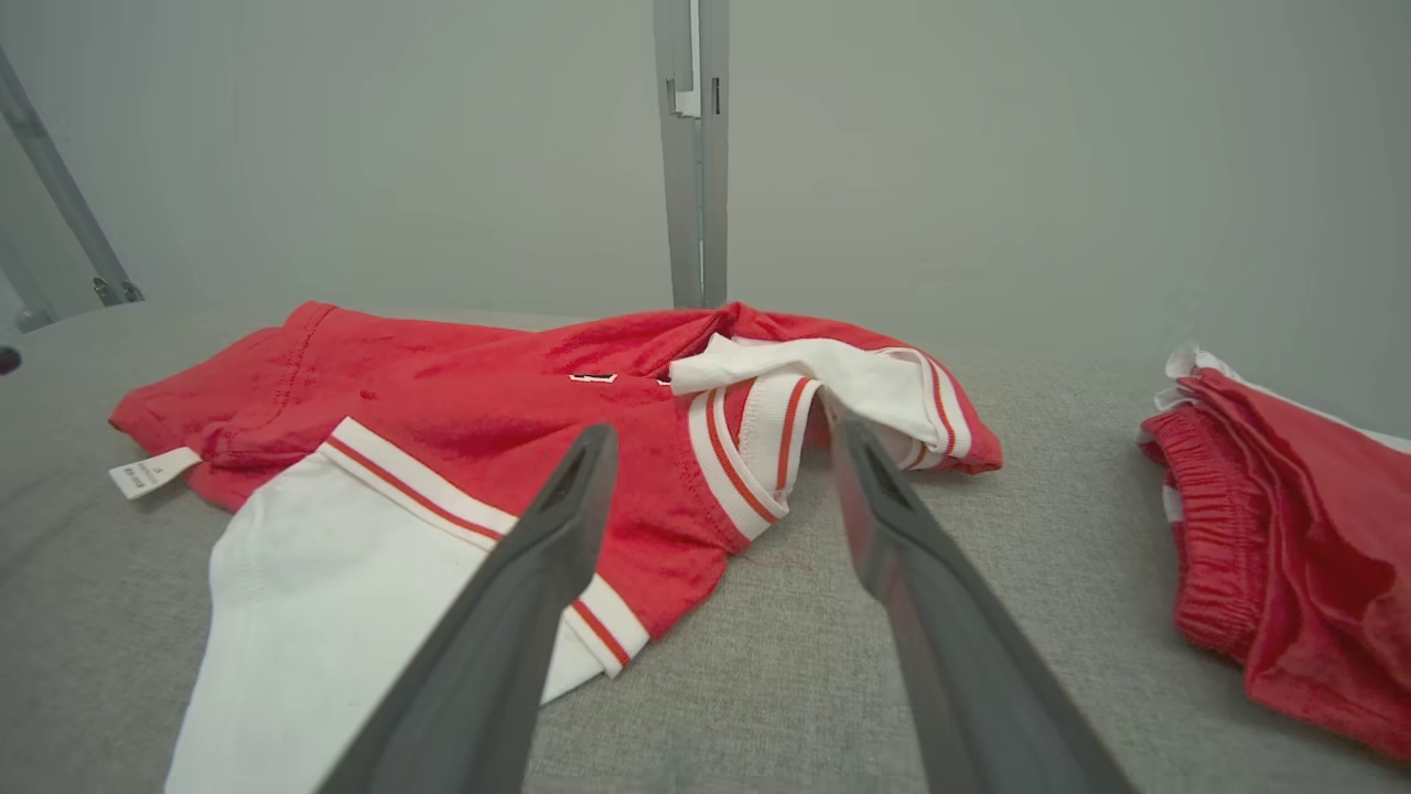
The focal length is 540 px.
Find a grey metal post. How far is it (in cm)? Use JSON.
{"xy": [686, 158], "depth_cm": 62.3}
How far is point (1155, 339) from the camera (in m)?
0.626
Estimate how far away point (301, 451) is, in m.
0.247
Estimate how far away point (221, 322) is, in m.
0.414
